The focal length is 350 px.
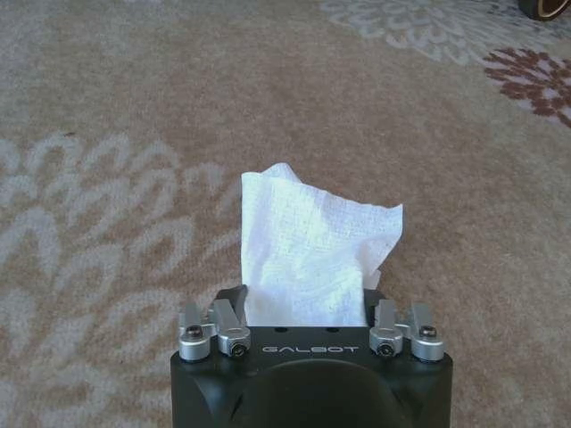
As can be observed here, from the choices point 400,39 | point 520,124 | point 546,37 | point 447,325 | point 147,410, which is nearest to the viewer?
point 147,410

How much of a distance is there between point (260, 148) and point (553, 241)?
26.8 cm

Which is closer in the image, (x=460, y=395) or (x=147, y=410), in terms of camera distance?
(x=147, y=410)

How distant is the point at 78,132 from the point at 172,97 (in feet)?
0.31

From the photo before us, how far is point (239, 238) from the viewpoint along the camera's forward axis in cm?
25.8

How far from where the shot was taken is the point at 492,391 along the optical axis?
211mm

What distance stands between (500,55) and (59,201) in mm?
604

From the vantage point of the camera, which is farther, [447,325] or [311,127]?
[311,127]

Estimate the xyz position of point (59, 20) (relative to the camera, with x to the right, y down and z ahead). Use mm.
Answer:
(-273, -242, 425)

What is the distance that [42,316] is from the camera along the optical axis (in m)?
0.21

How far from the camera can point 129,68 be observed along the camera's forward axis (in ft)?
1.24

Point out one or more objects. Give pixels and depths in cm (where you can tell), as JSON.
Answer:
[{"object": "carpeted floor", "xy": [133, 134], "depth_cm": 31.4}, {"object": "crumpled white paper", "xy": [317, 250]}]

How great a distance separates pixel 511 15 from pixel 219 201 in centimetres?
69.1

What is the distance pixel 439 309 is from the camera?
0.24 meters

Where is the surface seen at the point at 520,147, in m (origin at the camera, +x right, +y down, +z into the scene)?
(0.260, -0.075, 0.376)

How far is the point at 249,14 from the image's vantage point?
49.8 cm

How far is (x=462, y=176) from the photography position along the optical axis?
1.094ft

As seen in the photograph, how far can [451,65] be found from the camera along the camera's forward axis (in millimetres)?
479
